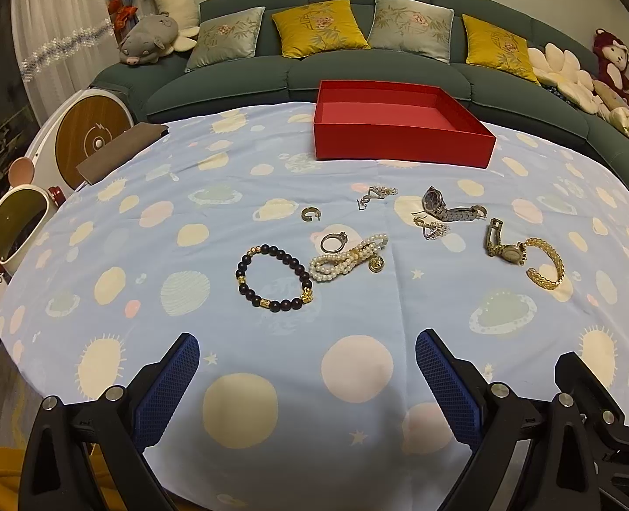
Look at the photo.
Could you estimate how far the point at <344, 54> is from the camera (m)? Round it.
About 0.92 metres.
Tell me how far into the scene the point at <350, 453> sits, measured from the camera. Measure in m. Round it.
About 0.13 metres.
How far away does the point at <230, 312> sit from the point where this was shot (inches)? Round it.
About 8 inches.
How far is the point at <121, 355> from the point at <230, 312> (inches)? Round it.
About 4 inches.
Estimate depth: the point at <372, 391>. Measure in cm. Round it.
About 15 centimetres.
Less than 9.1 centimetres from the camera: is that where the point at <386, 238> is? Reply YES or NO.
NO.
